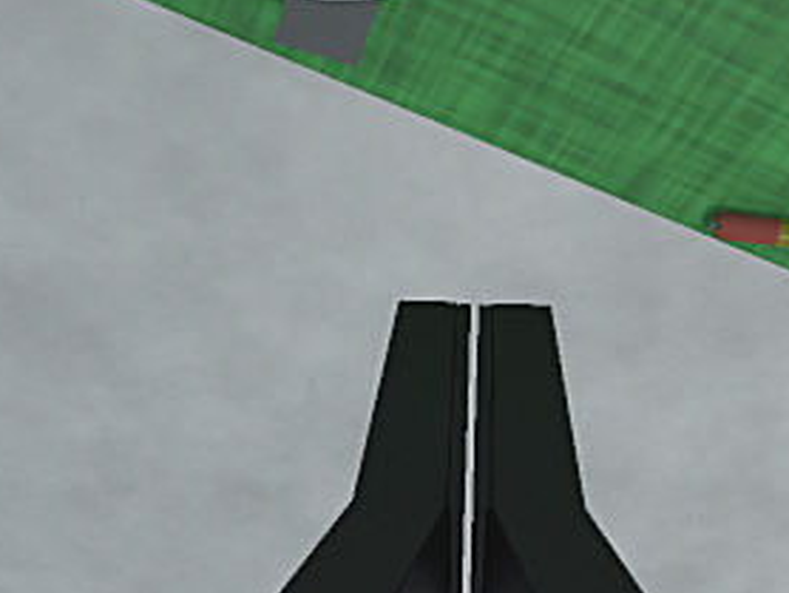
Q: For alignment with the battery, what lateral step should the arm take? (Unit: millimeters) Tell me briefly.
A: Something like 108 mm right.
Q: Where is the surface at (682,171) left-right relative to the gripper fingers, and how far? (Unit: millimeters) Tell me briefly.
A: Around 74 mm right.
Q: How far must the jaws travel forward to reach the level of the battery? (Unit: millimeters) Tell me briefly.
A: Around 223 mm to go.
